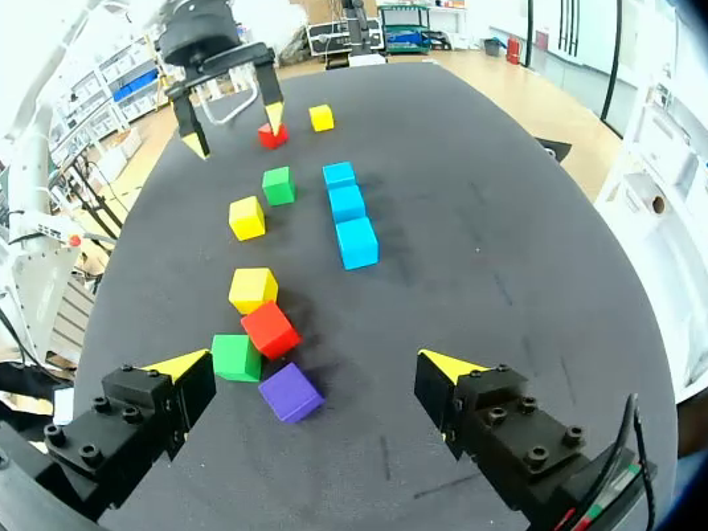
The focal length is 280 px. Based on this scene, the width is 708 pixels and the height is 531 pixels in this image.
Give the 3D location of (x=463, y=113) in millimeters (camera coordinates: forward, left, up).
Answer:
(404, -196, 257)

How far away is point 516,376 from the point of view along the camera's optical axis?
0.07 m

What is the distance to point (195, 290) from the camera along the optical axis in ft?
0.82

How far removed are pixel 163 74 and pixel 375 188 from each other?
14.724 ft

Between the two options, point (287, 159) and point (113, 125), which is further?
point (113, 125)

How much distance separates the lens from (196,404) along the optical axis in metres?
0.08

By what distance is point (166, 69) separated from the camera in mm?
2615

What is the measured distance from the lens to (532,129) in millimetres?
1759

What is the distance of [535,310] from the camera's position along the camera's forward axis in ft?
0.68

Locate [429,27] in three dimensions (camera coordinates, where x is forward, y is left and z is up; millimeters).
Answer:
(2926, -1255, 3511)

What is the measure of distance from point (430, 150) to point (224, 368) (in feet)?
1.13

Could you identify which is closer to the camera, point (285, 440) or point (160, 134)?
point (285, 440)

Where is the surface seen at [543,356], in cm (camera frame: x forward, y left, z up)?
(18.4, -15.9, -7.6)

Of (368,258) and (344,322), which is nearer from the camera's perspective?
(344,322)

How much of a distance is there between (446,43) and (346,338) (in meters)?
4.75

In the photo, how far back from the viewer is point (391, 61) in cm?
277.9

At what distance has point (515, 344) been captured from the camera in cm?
19.4

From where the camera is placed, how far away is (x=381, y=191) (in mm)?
304

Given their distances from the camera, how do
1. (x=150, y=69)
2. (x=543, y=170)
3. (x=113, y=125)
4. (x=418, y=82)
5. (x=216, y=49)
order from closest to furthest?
1. (x=216, y=49)
2. (x=543, y=170)
3. (x=418, y=82)
4. (x=150, y=69)
5. (x=113, y=125)

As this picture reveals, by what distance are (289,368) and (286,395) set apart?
1.8 cm

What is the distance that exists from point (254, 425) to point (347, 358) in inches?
3.50

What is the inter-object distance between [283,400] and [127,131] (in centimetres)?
378.7

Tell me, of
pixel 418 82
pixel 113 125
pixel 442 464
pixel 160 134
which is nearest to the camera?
pixel 442 464
